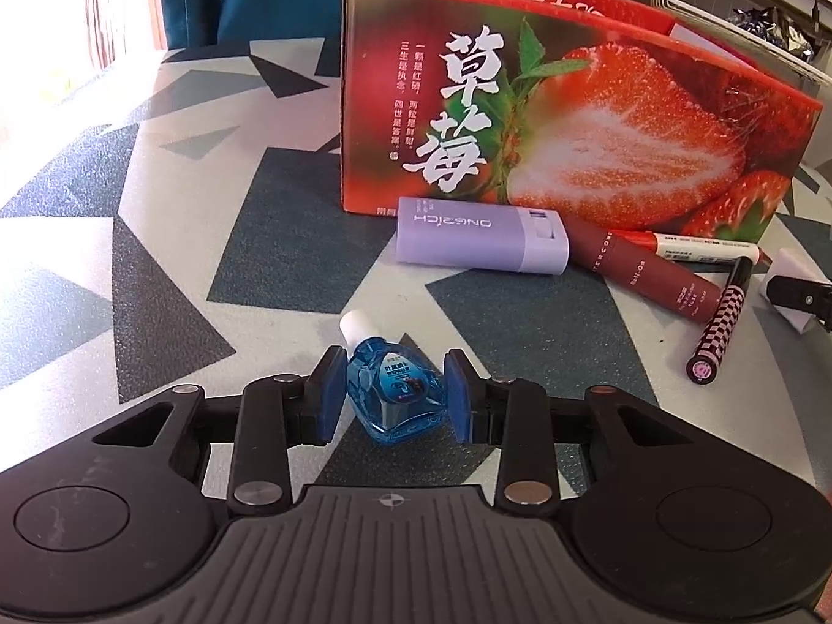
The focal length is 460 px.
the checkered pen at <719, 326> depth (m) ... 0.193
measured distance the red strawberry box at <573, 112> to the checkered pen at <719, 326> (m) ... 0.137
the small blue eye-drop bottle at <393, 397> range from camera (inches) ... 5.3
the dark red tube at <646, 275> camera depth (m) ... 0.219
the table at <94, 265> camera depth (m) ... 0.210
